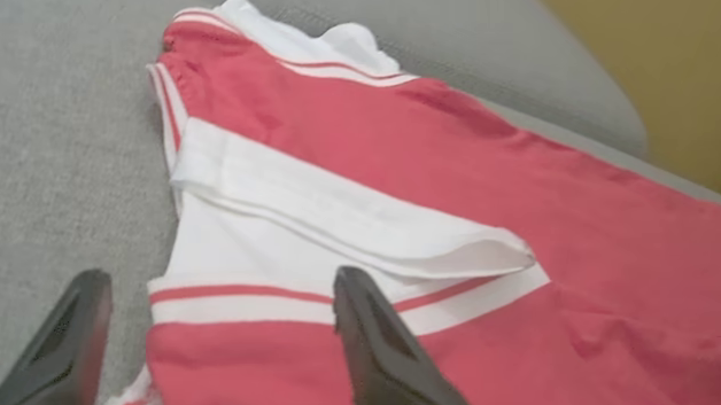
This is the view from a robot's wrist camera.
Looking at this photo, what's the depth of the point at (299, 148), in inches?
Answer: Approx. 9.4 inches
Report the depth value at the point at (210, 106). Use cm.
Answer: Approx. 23.2 centimeters
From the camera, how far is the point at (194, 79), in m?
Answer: Approx. 0.234 meters
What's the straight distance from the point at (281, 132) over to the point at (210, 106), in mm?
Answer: Approx. 32 millimeters
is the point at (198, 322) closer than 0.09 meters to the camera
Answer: No
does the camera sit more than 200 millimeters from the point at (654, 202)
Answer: Yes
